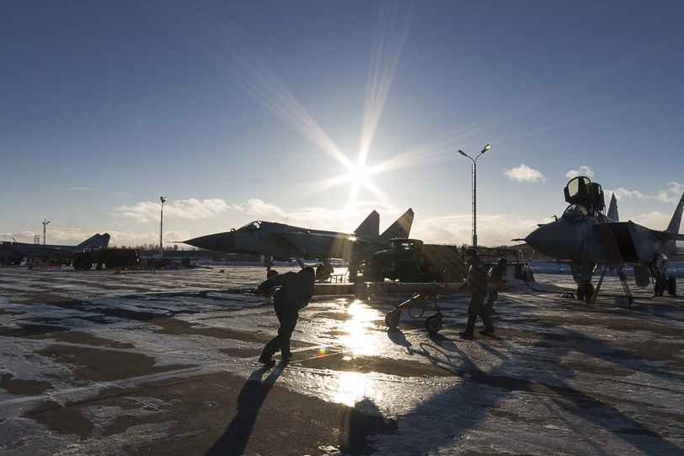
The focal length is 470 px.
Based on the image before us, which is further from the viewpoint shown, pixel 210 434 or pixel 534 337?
pixel 534 337

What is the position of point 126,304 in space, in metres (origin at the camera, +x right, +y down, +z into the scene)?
(-6.15, 2.25, 13.59)

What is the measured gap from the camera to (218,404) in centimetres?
453

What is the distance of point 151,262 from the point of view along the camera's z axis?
39.8m

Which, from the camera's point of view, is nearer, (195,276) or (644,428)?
(644,428)

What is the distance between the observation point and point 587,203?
49.7 ft

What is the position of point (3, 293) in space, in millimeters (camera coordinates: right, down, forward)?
(-11951, 2405, 17062)

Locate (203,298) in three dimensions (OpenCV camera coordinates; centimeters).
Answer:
(-453, 239, 1556)

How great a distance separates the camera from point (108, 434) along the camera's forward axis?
374cm

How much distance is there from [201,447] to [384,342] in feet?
16.0

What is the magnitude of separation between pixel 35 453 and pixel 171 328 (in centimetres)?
594

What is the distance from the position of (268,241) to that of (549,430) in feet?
74.0

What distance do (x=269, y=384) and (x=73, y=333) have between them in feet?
17.5

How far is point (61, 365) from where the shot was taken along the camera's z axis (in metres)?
6.21

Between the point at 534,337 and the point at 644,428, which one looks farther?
the point at 534,337

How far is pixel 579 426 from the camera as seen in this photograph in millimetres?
3794

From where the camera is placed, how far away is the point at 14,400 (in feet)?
15.4

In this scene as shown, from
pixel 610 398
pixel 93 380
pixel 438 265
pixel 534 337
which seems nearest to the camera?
pixel 610 398

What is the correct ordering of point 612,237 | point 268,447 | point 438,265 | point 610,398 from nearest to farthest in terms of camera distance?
1. point 268,447
2. point 610,398
3. point 612,237
4. point 438,265

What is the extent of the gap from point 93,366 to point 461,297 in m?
14.7

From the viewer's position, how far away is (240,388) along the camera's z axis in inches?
201

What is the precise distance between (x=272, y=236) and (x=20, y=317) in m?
15.2

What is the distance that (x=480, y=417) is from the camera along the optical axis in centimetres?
404
